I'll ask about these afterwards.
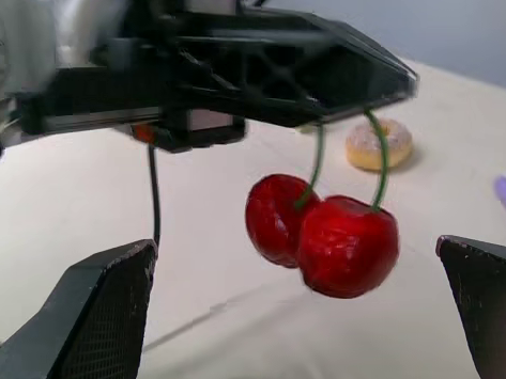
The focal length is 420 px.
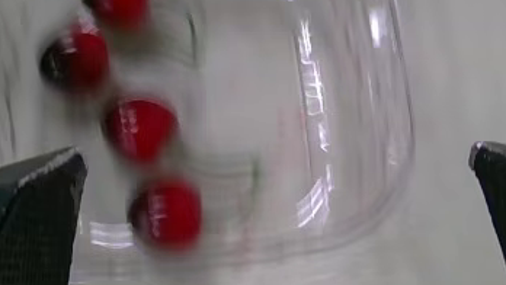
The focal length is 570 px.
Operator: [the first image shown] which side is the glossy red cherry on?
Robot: right
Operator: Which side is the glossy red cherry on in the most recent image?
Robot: left
